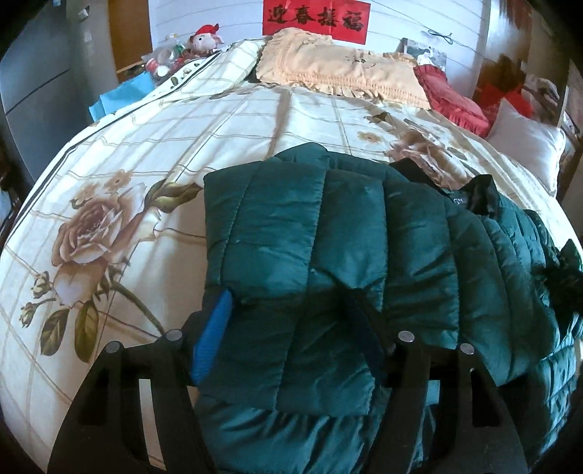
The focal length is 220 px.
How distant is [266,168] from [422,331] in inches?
5.79

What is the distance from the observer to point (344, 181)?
149 millimetres

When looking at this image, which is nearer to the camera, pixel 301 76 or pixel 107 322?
pixel 107 322

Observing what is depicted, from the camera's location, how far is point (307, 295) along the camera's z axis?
0.11 m

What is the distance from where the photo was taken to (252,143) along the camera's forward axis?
0.978 feet

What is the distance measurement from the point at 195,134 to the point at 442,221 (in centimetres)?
36.5

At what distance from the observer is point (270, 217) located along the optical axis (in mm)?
133

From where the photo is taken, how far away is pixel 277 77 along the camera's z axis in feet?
2.12

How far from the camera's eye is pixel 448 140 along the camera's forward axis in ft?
1.23

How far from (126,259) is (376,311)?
8.34 inches

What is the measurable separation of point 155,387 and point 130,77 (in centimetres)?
124.3

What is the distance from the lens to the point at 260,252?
12.1cm

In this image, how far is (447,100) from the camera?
1.882ft

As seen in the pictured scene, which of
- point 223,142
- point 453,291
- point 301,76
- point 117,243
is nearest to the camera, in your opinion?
point 453,291

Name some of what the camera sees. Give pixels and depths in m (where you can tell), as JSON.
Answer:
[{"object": "peach frilled pillow", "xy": [339, 69], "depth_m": 0.622}, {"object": "white pillow", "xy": [524, 146]}, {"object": "teal puffer jacket", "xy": [327, 237], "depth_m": 0.126}, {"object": "red cushion", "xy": [452, 98], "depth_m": 0.569}]

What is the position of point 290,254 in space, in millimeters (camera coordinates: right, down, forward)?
(2, 8, 121)

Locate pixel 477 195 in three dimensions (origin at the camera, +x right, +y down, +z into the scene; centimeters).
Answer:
(24.3, -5.6, 20.8)

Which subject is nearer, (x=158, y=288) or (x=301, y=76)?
(x=158, y=288)
